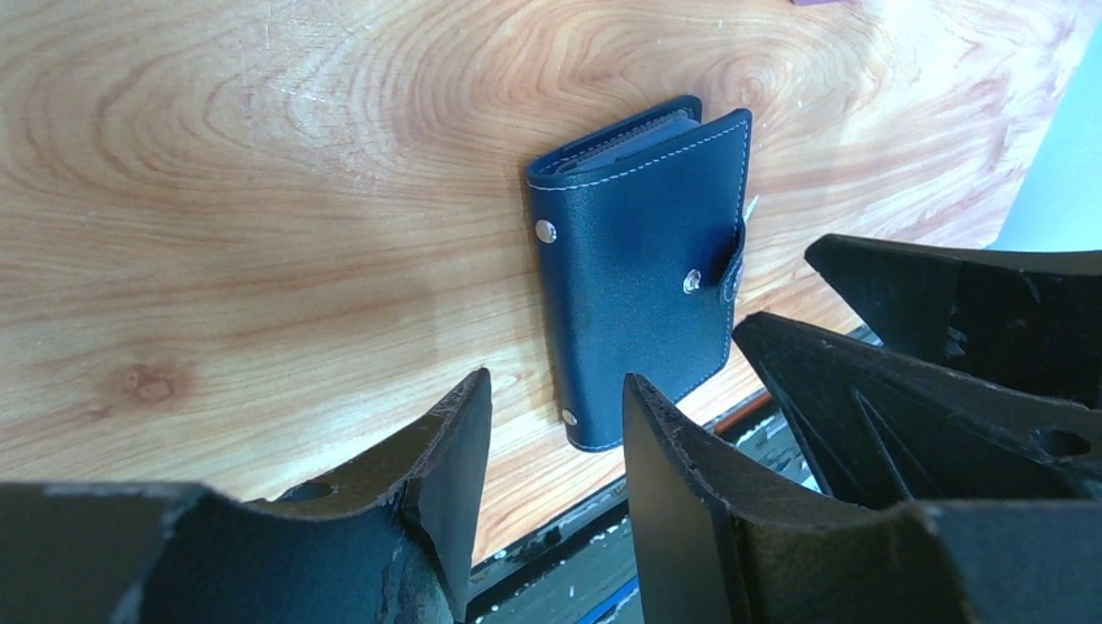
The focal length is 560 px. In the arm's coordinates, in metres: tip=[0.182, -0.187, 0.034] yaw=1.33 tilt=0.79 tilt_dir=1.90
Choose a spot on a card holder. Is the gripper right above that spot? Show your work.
Card holder: pixel (637, 191)
Where the gripper would land: (493, 339)
Offset right in the picture ≈ 0.036 m
Offset up in the picture ≈ 0.044 m
Picture right, in the arm's axes = (cos(yaw), sin(yaw)) = (cos(1.33), sin(1.33)) = (0.238, 0.971)
Picture up, in the arm's axes = (-sin(yaw), cos(yaw)) = (-0.971, 0.238)
Move = offset right · picture right + offset up · picture up = 0.036 · (0.238, 0.971) + 0.044 · (-0.971, 0.238) = (-0.034, 0.045) m
New position = tip + move = (0.182, -0.187) + (-0.034, 0.045) = (0.148, -0.142) m
Distance to move = √((-0.034)² + 0.045²) = 0.056 m
Lined up (within 0.02 m)? 0.056 ≥ 0.02, so no
